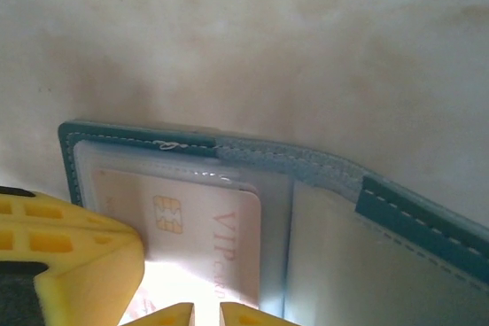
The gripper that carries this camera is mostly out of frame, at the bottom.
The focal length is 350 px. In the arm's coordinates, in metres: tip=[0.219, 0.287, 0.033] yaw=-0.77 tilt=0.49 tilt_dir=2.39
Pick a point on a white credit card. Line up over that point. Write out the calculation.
White credit card: pixel (200, 229)
Where the gripper would land: (226, 292)
Error right in the image ~ -0.008 m
Error up in the image ~ 0.020 m
Image right, in the arm's axes = (cos(yaw), sin(yaw)) = (cos(-0.77), sin(-0.77)) = (0.718, -0.696)
Image up, in the arm's axes = (-sin(yaw), cos(yaw)) = (0.696, 0.718)
Move = error right * image right + error up * image up = -0.008 * (0.718, -0.696) + 0.020 * (0.696, 0.718) = (0.008, 0.020) m
New position = tip + move = (0.219, 0.287) + (0.008, 0.020) = (0.227, 0.307) m
Distance to move = sqrt(0.008**2 + 0.020**2) = 0.022 m
Already lined up (within 0.02 m)? 0.022 >= 0.02, so no
